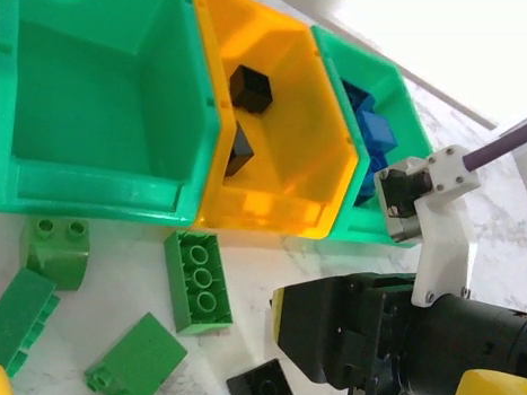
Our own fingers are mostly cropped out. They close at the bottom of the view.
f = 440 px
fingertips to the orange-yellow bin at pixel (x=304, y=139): 31.0 centimetres
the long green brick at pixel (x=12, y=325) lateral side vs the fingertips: left
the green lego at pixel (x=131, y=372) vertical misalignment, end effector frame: down 9.0 centimetres
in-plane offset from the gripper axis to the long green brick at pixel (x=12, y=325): left 10.2 centimetres and down 5.6 centimetres
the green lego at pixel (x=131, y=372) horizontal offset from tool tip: left 5.2 centimetres
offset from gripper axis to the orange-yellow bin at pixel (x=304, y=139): right 5.7 centimetres and down 2.7 centimetres
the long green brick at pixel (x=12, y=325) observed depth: 20.2 centimetres
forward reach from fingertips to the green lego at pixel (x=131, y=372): 9.5 centimetres
